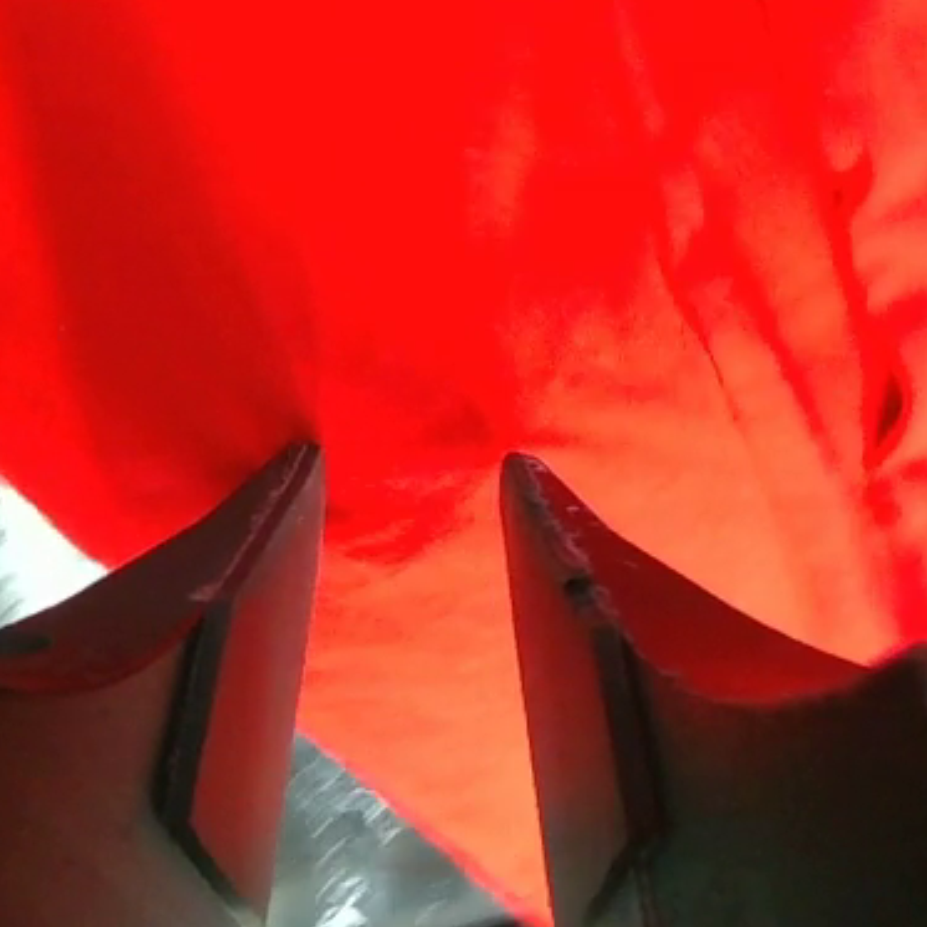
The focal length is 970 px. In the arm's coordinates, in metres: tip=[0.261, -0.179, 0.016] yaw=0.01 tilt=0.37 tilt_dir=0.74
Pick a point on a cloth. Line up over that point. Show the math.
Cloth: pixel (699, 127)
Where the gripper would land: (401, 463)
Offset right in the image ≈ 0.042 m
Offset up in the image ≈ 0.050 m
Image right, in the arm's axes = (cos(yaw), sin(yaw)) = (cos(0.01), sin(0.01)) = (1.000, 0.010)
Image up, in the arm's axes = (-sin(yaw), cos(yaw)) = (-0.010, 1.000)
Move = offset right × image right + offset up × image up = 0.042 × (1.000, 0.010) + 0.050 × (-0.010, 1.000) = (0.042, 0.050) m
Target = tip + move = (0.261, -0.179) + (0.042, 0.050) = (0.303, -0.129) m
Distance to move = √(0.042² + 0.050²) = 0.065 m
Lined up before moving (within 0.02 m)? 0.065 ≥ 0.02, so no
